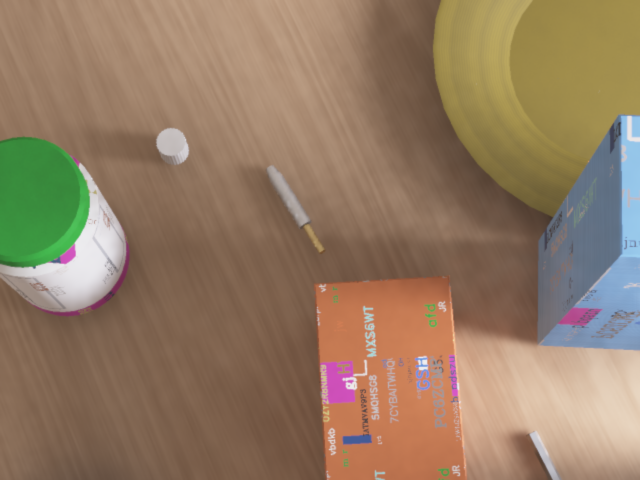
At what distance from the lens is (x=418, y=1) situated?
713 mm

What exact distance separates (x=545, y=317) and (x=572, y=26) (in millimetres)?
174

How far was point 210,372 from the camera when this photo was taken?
65.9cm

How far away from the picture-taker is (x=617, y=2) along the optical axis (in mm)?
707

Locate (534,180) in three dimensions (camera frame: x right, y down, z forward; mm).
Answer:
(115, -32, 668)

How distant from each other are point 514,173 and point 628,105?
8.1 centimetres

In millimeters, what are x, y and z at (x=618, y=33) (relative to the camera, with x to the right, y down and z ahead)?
(168, -116, 702)

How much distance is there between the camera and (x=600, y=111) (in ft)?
2.265

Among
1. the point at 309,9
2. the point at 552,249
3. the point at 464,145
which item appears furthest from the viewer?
the point at 309,9

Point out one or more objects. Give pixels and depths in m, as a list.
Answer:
- cap [172,146]: 0.675 m
- jar [57,230]: 0.557 m

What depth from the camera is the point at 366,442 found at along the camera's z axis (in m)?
0.575

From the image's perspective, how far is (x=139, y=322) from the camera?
667mm

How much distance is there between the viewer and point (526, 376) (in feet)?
2.157

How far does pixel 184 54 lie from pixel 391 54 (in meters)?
0.117

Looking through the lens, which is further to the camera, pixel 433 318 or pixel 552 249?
pixel 552 249

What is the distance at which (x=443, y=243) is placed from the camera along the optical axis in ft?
2.219

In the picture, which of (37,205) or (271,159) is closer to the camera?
(37,205)

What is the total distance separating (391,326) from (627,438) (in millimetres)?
153
